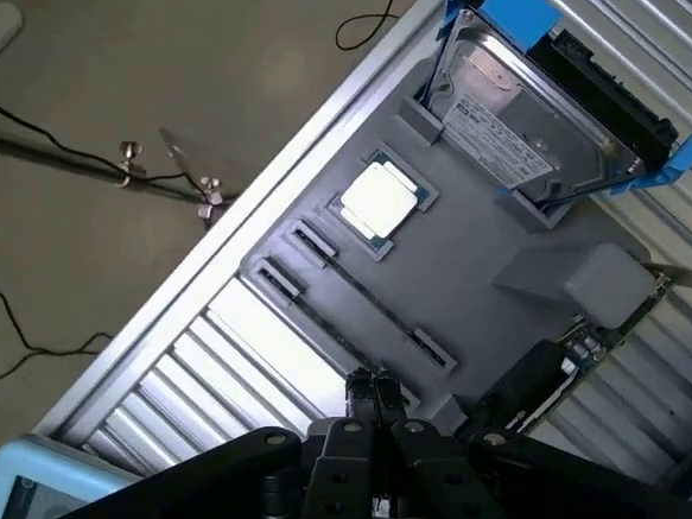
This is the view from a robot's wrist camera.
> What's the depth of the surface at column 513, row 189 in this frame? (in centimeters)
The camera is 30.2 centimeters from the surface at column 513, row 189.
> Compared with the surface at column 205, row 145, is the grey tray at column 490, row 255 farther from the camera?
no
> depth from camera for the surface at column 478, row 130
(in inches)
I'd estimate 10.4 inches.
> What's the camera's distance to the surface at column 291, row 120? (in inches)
Maybe 47.7 inches.
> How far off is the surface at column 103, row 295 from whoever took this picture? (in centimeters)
124.0 centimeters from the camera.
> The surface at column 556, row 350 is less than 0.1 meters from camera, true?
no
